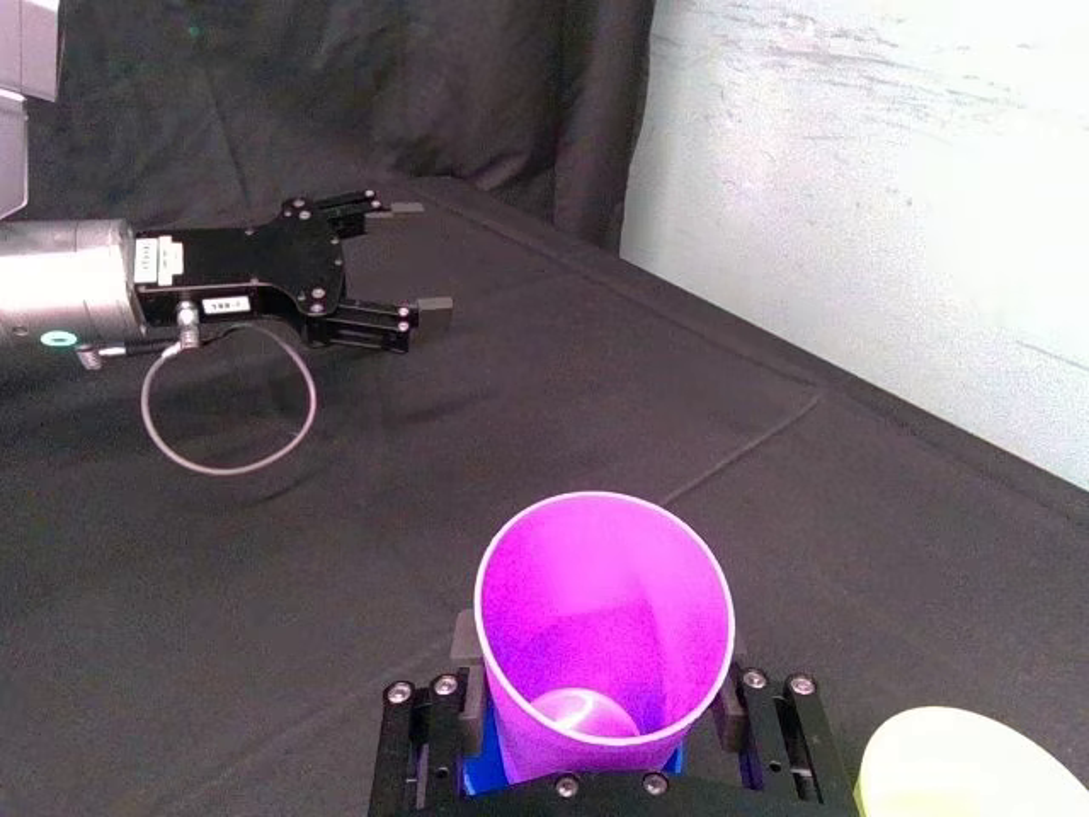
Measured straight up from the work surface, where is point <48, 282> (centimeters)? 13.3 cm.
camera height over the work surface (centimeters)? 27.1 cm.
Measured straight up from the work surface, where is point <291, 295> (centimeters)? 11.6 cm.
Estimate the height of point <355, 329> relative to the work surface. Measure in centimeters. 9.9 cm.
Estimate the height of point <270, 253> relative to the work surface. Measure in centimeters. 12.8 cm.
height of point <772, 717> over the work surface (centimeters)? 14.5 cm.
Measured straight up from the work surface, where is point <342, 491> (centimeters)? 0.0 cm.
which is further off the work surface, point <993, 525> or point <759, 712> Point <759, 712>.
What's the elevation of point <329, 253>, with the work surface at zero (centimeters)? 12.6 cm.
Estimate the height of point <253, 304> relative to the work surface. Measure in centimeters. 10.9 cm.
